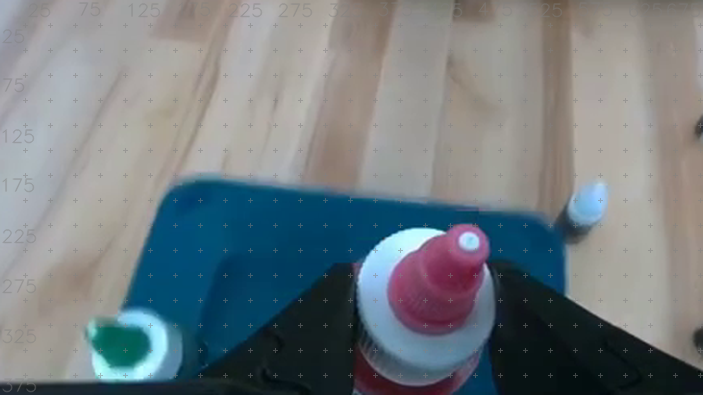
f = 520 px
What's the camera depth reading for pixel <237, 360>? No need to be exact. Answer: 7 centimetres
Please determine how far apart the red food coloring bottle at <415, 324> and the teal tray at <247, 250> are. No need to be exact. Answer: 23 centimetres
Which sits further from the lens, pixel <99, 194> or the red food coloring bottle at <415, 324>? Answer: pixel <99, 194>
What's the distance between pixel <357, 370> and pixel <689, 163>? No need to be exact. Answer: 31 centimetres
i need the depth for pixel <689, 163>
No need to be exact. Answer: 32 centimetres
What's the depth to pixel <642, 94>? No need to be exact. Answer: 35 centimetres
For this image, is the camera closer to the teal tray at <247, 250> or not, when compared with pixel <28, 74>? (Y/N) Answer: Y
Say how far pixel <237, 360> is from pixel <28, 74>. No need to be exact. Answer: 41 centimetres
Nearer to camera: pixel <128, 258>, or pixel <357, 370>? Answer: pixel <357, 370>
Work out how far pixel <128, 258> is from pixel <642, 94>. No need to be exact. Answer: 35 centimetres
